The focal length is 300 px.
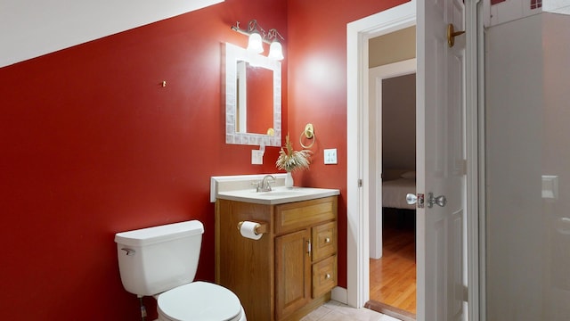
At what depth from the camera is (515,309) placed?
5.21 feet

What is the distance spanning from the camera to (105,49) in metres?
1.64

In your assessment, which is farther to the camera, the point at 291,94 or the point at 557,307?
the point at 291,94

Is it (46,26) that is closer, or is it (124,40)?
(46,26)

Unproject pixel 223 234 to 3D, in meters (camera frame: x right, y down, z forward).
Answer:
(-0.42, 0.50, 2.06)

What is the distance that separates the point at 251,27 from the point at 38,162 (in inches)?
65.6

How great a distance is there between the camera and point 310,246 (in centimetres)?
203

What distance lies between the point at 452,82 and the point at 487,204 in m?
0.72

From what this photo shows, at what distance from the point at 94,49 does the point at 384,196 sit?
3.75 meters

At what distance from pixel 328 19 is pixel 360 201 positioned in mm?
1439

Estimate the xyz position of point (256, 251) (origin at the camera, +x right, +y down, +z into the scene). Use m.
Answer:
(-0.17, 0.55, 1.83)

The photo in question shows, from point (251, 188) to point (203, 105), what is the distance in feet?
2.32

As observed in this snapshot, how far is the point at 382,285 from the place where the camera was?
2.56m

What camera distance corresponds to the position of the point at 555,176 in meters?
1.41

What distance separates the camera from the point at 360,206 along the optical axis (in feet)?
7.25

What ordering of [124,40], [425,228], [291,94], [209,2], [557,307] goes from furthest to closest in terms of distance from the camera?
[291,94]
[209,2]
[124,40]
[557,307]
[425,228]

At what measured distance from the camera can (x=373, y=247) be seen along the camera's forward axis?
320 cm

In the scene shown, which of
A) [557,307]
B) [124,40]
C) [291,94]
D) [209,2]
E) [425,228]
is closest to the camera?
[425,228]

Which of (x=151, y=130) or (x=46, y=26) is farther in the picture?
(x=151, y=130)

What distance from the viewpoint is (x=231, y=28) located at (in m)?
2.24

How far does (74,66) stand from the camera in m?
1.53

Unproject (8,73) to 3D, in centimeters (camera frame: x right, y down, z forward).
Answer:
(-123, -39, 135)

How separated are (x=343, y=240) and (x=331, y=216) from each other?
0.21 m
